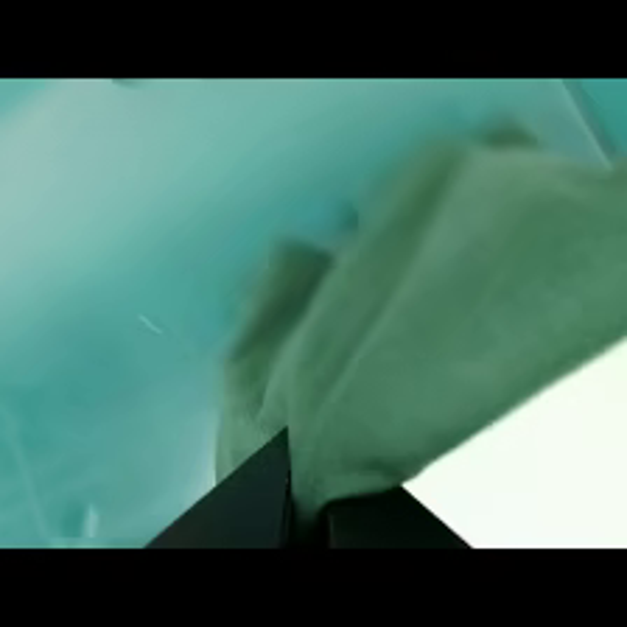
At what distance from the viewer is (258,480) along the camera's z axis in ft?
0.431

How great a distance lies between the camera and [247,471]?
0.136 metres

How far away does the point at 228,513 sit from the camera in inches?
4.54

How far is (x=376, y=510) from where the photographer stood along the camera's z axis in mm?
120
